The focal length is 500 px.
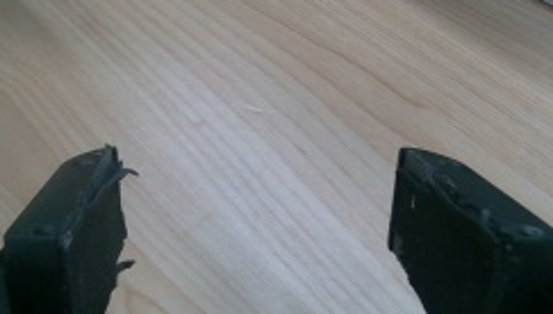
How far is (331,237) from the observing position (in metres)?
0.172

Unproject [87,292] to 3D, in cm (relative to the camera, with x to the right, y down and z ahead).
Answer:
(-3.0, 2.1, 7.5)

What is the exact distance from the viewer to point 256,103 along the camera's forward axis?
20.0cm

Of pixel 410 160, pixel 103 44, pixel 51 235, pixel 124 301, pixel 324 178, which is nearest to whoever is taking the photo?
pixel 51 235

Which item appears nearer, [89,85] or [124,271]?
[124,271]

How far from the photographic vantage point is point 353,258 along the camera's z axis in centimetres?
16.9

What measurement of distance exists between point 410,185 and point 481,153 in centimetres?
10.7

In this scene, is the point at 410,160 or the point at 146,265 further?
the point at 146,265

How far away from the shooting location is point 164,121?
194mm

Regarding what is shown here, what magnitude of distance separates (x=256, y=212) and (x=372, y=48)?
3.53 inches

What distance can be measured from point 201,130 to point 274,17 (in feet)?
0.221

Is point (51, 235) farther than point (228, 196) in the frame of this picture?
No

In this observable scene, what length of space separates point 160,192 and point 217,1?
0.328ft

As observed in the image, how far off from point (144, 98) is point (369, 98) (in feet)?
0.299

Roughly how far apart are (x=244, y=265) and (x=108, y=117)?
0.083 meters

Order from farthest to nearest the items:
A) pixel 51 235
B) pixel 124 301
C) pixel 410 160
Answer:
pixel 124 301, pixel 410 160, pixel 51 235

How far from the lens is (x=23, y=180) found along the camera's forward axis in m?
0.180

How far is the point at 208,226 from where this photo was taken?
17.3 centimetres

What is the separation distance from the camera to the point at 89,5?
0.227 m

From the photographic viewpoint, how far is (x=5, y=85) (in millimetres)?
203

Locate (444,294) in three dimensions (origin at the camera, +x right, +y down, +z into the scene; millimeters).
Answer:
(27, 23, 85)

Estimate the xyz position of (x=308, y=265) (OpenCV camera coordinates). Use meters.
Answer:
(0.010, 0.036, 0.167)

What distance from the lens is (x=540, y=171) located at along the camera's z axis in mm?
187
